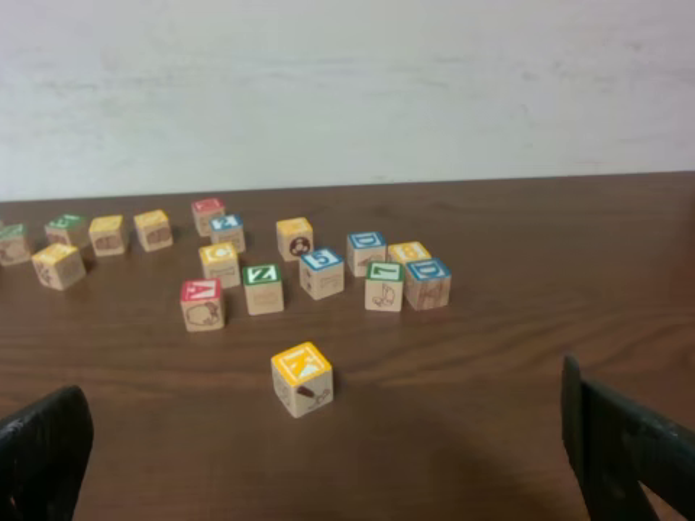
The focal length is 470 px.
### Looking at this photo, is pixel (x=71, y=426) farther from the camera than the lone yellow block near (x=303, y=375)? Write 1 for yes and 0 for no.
0

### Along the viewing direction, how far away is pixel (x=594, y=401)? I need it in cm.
8.6 cm.

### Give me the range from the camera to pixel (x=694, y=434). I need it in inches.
2.8 in.

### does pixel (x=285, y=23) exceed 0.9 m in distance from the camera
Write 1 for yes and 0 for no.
0

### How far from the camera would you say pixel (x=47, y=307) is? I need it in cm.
39.7 cm.

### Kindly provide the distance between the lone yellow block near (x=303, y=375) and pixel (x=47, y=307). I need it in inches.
10.3 in.

